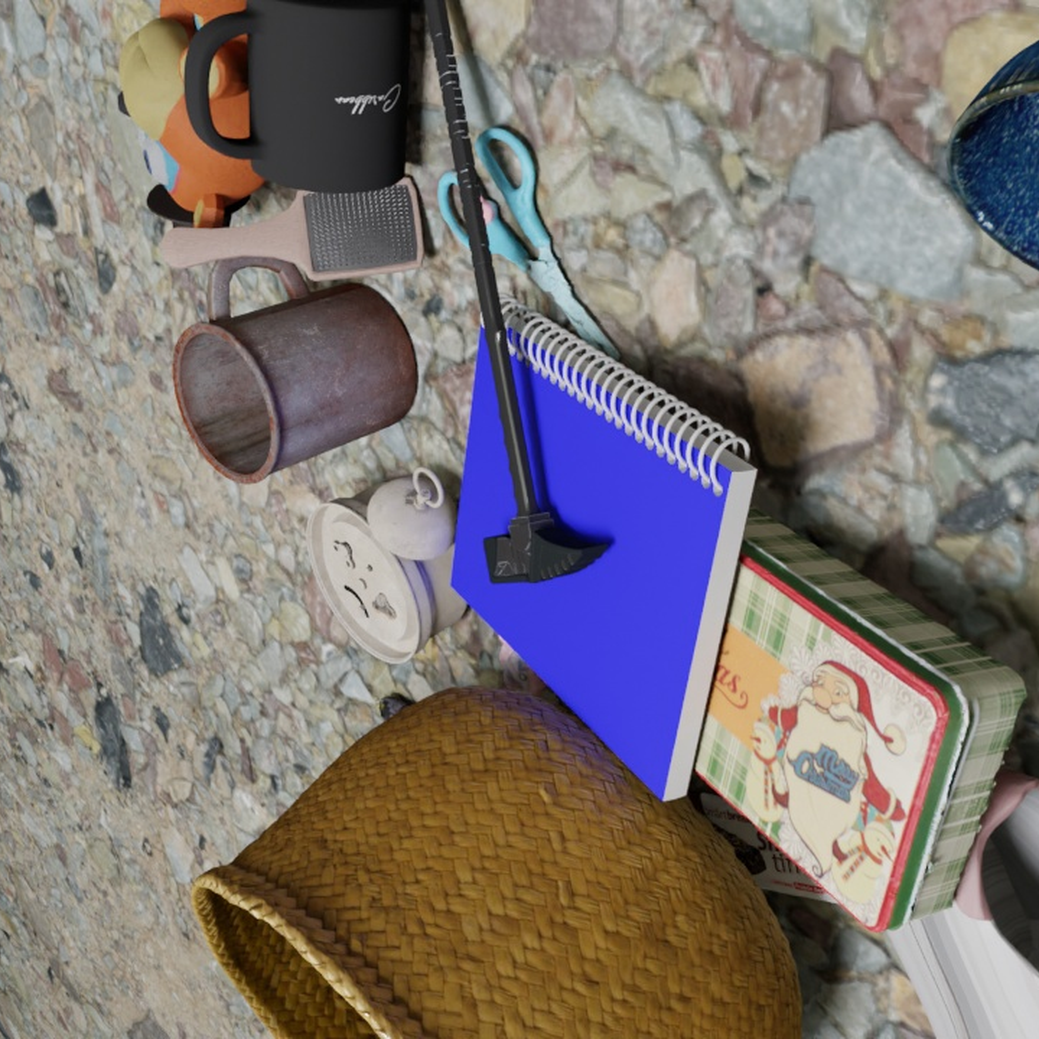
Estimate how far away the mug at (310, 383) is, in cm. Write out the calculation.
Opposite edges: (172, 370), (418, 370)
True size parallel to the image plane ≈ 13.7 cm
Size in pixels = 418 - 172 = 246 px
Focal length ≈ 1320 px
Depth = focal length × true size / size in pixels = 1320 × 13.7 / 246 = 73.5 cm
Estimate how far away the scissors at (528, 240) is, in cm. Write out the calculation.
Opposite edges: (503, 125), (600, 350)
True size parallel to the image plane ≈ 12.1 cm
Size in pixels = √((600 - 503)² + (350 - 125)²) = 245 px
Depth = focal length × true size / size in pixels = 1320 × 12.1 / 245 = 65.2 cm
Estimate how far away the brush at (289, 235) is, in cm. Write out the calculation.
Opposite edges: (161, 257), (422, 219)
True size parallel to the image plane ≈ 13.8 cm
Size in pixels = √((422 - 161)² + (257 - 219)²) = 264 px
Depth = focal length × true size / size in pixels = 1320 × 13.8 / 264 = 69.0 cm
